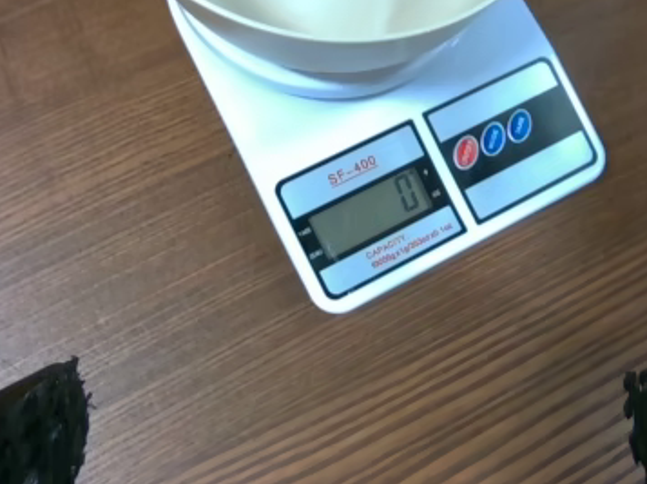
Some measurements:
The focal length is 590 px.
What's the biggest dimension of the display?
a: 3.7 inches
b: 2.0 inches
b

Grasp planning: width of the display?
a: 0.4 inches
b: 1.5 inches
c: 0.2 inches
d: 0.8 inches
d

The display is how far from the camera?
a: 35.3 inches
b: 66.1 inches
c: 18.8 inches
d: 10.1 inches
d

